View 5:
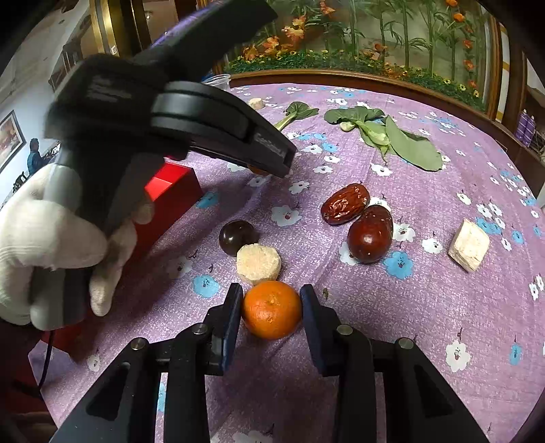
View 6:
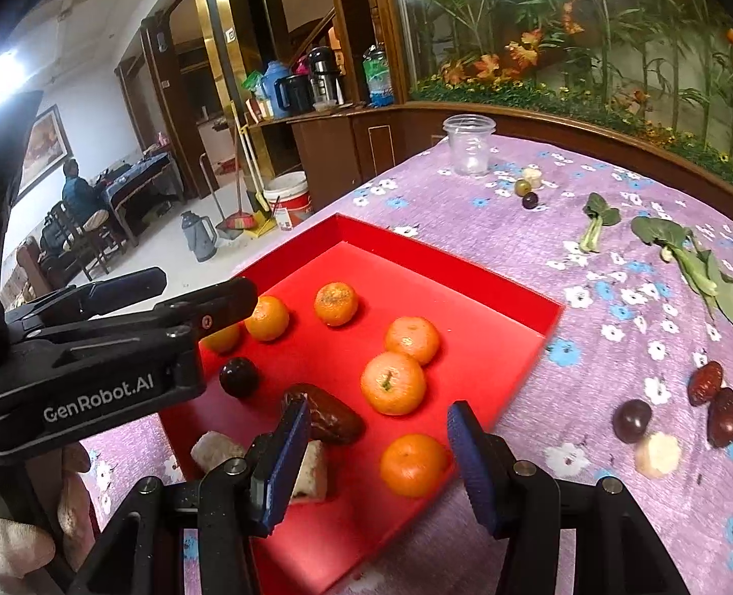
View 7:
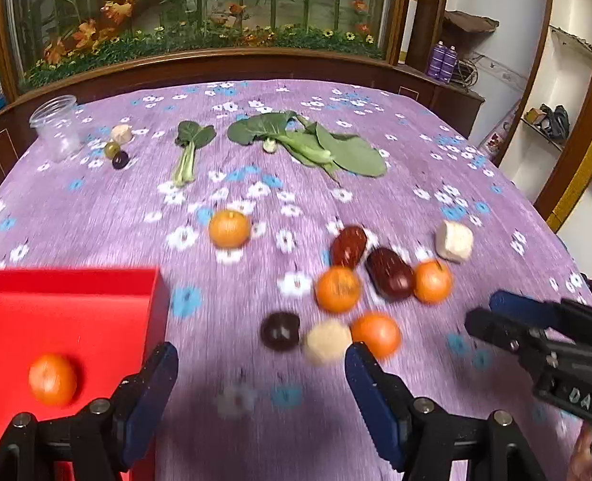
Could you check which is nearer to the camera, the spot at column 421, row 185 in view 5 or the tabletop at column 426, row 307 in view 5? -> The tabletop at column 426, row 307 in view 5 is closer to the camera.
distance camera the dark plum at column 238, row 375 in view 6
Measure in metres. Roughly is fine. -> Estimated at 0.20 m.
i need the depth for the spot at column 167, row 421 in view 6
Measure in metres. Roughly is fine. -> Maybe 0.17 m.
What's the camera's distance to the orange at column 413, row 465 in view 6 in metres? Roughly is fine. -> It's about 0.13 m away.
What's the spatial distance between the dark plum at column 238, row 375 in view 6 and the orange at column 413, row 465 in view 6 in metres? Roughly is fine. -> I'd say 0.13 m.
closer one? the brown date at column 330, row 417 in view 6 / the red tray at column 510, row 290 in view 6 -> The brown date.
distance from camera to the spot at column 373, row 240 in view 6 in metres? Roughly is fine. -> Estimated at 0.29 m.
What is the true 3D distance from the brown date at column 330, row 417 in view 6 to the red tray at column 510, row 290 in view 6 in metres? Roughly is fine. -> Somewhere around 0.15 m.
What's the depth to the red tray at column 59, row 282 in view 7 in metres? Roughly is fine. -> Its depth is about 0.17 m.
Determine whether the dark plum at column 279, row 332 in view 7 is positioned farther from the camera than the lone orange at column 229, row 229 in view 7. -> No.
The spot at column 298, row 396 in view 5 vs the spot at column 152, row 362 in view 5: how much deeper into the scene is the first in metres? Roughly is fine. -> Around 0.03 m, I think.
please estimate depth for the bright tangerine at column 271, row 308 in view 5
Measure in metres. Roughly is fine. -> Close to 0.10 m.
